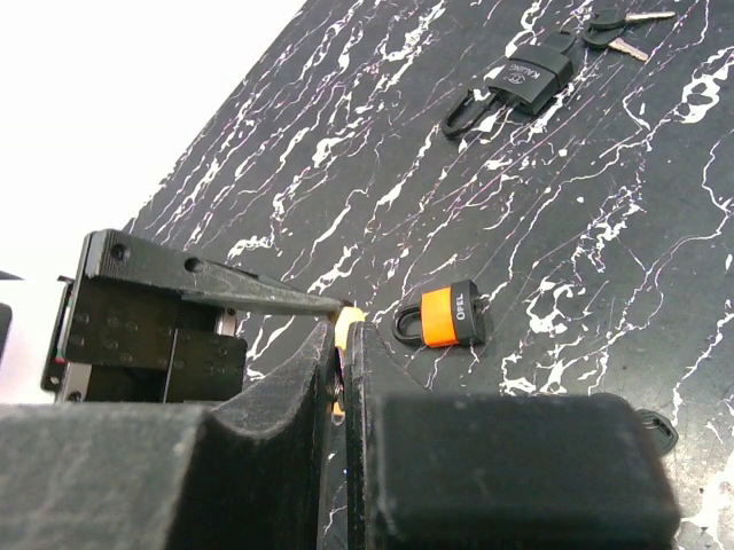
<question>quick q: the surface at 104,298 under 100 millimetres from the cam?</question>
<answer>no</answer>
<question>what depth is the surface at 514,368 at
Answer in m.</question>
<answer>0.315 metres</answer>
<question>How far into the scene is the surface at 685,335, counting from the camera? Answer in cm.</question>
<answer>27.4 centimetres</answer>
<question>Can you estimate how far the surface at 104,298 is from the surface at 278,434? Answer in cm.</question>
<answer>19.3 centimetres</answer>
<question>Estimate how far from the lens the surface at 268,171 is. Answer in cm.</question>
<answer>54.8 centimetres</answer>
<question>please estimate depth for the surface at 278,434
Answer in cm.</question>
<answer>4.9 centimetres</answer>
